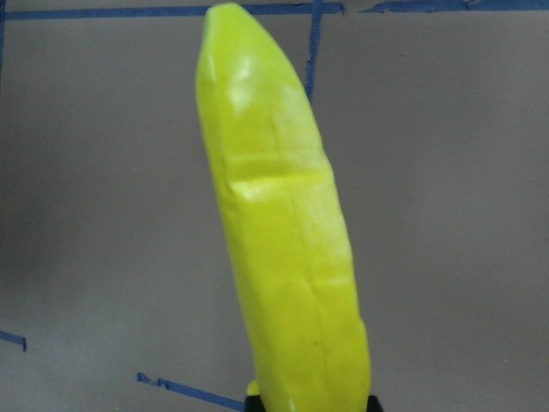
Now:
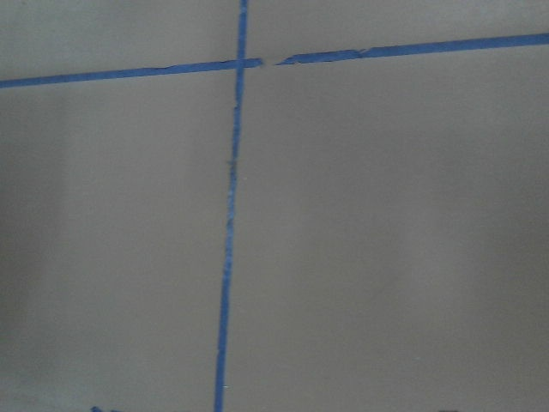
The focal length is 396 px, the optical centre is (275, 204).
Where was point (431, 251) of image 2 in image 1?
[530, 243]
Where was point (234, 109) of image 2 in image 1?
[307, 62]
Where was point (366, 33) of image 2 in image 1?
out of view
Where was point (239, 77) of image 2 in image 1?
[315, 23]
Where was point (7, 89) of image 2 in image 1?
[38, 22]
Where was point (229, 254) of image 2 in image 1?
hidden
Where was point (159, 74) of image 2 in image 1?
hidden
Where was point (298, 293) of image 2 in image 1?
[367, 277]
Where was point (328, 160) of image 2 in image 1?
[417, 131]
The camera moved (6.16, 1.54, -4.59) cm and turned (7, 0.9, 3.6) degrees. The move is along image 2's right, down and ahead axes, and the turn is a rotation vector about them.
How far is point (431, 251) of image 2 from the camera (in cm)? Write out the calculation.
In image 1: (530, 243)
Lens distortion: small
Corrected for the turn = (530, 243) rotated by (-7, -0.9, -3.6) degrees = (529, 276)
Shift in x = 529 − 431 = 98 px
Pixels from centre = 529 − 275 = 254 px
Depth = (focal length × move right − pixels from centre × move ahead) / shift = (396 × 6.16 − 254 × (-4.59)) / 98 = (2439.36 − (-1165.86)) / 98 = 3605.22 / 98 = 36.8 cm
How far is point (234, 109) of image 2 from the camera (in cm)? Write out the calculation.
In image 1: (307, 62)
Lens distortion: small
Corrected for the turn = (307, 62) rotated by (-7, -0.9, -3.6) degrees = (293, 113)
Shift in x = 293 − 234 = 59 px
Pixels from centre = 293 − 275 = 18 px
Depth = (focal length × move right − pixels from centre × move ahead) / shift = (396 × 6.16 − 18 × (-4.59)) / 59 = (2439.36 − (-82.62)) / 59 = 2521.98 / 59 = 42.7 cm
